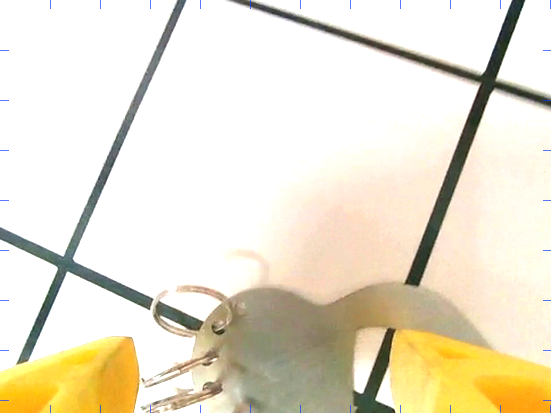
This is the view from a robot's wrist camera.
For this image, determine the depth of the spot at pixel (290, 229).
13.5 centimetres

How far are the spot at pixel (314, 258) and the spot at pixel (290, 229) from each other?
1.1 centimetres

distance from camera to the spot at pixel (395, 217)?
13.3 centimetres

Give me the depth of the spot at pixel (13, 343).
13.8 centimetres

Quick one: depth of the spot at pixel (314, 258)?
13.4 centimetres

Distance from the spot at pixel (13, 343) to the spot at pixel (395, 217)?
12.4 centimetres

